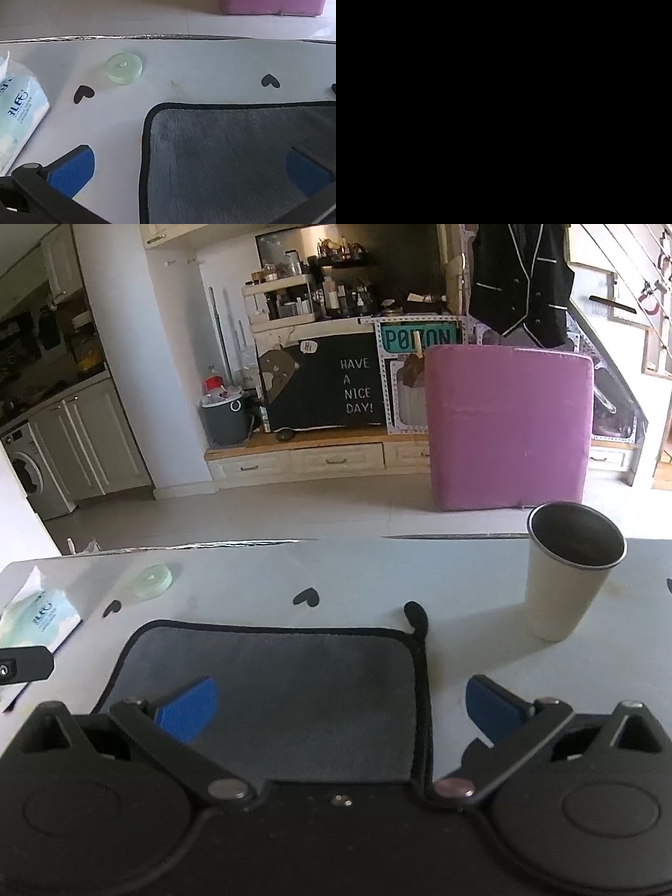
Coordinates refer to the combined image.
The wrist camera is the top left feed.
the pale green round lid located at <124, 67>_width: 51mm
depth to the pale green round lid located at <124, 67>: 381mm
